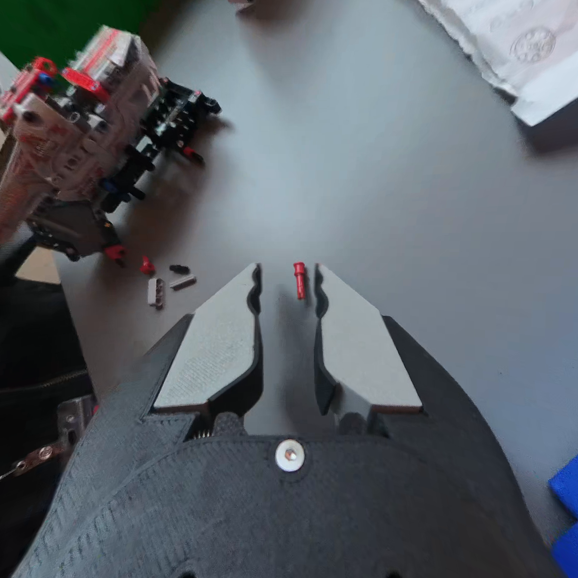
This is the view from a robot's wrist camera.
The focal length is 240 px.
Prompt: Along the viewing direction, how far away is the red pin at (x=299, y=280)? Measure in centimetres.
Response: It's about 15.3cm away.

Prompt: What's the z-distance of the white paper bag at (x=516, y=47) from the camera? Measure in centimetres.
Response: Close to 13.0cm.

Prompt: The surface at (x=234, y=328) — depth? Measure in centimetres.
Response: Roughly 8.7cm.

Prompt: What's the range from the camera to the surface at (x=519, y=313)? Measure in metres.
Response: I'd say 0.117m.

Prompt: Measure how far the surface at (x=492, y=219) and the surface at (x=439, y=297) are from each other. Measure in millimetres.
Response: Close to 50mm.

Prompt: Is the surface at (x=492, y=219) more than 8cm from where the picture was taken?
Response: Yes.

